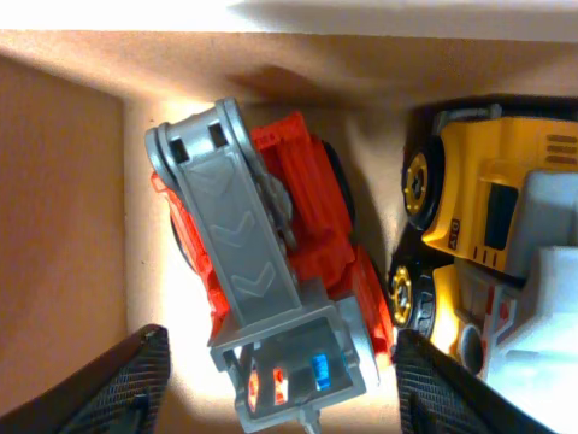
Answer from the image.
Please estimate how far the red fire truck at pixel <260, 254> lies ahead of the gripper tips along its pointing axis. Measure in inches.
About 0.5 inches, forward only.
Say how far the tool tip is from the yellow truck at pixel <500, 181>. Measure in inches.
Roughly 3.0 inches.
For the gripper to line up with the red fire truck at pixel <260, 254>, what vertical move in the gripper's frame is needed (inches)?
Move 0.9 inches up.
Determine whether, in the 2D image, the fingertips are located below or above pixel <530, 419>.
In the 2D image, the fingertips are above pixel <530, 419>.
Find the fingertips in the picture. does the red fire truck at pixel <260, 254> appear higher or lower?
In the picture, the red fire truck at pixel <260, 254> appears higher than the fingertips.
